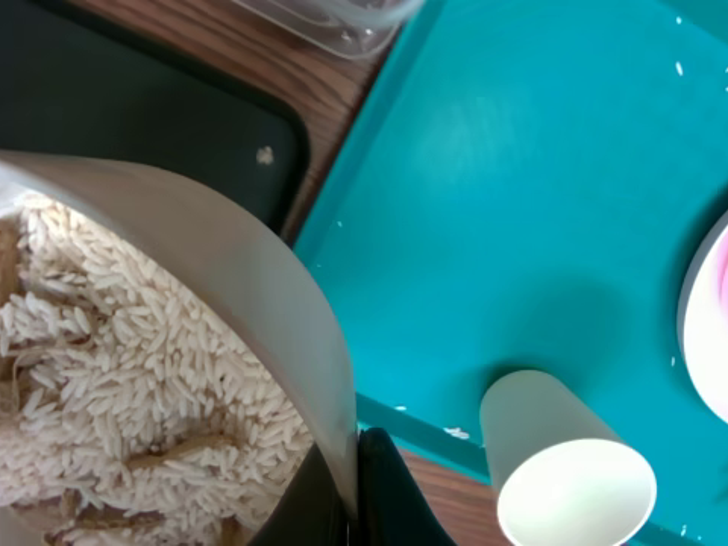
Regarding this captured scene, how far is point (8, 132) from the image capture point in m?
0.26

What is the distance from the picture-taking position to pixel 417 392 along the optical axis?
1.042ft

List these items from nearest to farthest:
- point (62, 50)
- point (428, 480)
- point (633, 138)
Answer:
point (62, 50)
point (633, 138)
point (428, 480)

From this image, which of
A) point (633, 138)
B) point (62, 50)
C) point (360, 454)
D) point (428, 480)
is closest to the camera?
point (360, 454)

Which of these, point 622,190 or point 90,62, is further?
point 622,190

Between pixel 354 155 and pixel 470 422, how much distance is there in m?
0.19

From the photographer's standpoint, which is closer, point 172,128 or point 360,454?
point 360,454

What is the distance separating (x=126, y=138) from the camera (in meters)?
0.26

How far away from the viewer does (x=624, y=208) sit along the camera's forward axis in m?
0.28

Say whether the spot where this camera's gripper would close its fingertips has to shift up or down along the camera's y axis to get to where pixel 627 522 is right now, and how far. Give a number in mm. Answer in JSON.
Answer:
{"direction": "down", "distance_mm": 93}

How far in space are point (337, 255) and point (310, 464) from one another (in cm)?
21.7

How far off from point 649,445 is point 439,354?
165mm

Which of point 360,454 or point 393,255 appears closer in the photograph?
point 360,454

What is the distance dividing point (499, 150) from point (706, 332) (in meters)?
0.16

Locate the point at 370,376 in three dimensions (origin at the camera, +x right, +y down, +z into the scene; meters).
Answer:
(0.004, 0.066, 0.312)

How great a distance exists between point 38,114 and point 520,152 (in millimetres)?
262

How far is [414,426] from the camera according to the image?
321 millimetres

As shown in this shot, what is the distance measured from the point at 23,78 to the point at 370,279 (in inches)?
8.47

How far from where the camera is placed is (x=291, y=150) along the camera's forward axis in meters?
0.27

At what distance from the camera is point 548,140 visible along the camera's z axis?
0.27 m

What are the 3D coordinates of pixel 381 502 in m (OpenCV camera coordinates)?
(0.002, 0.030, 0.064)

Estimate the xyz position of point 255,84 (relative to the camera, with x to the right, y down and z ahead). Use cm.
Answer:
(-5.8, -10.1, 26.1)

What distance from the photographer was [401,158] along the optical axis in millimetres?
273

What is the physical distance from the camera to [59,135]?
262 millimetres

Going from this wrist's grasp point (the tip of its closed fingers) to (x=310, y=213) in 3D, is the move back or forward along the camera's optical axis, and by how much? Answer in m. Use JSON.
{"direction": "forward", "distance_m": 0.185}

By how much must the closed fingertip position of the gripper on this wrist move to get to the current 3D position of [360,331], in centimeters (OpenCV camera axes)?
(0.0, 0.2, 20.8)

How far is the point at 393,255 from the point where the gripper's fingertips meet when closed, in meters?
0.20
